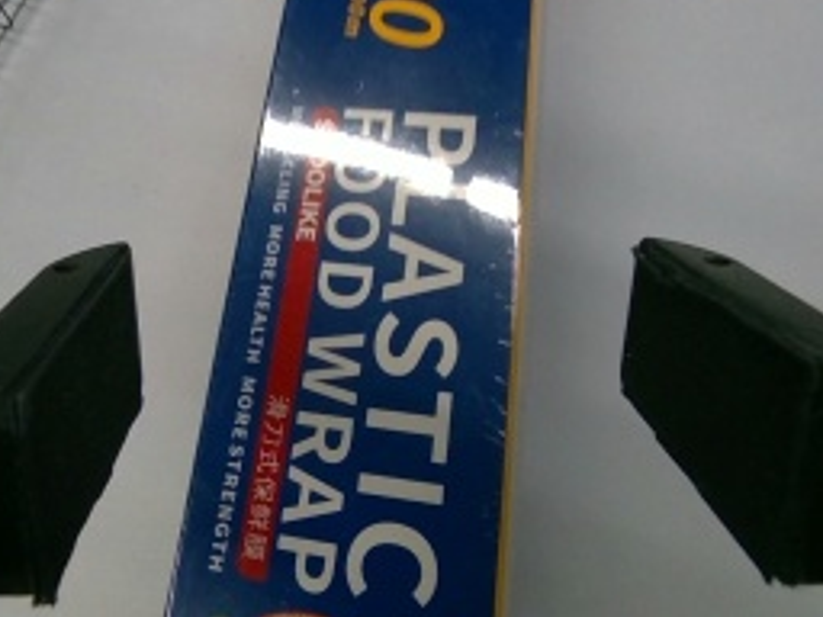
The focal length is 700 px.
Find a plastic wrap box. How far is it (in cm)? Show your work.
Pixel: (390, 271)
Edges: (239, 226), (518, 245)
Size in pixels = √((518 − 239)² + (245 − 226)²) = 280 px
Real size ≈ 5.1 cm
Distance from the camera = focal length × real size ÷ size in pixels = 700 × 5.1 ÷ 280 = 12.7 cm
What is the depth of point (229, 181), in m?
0.195
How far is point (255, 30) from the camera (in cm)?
21.1
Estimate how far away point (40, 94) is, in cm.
21.3
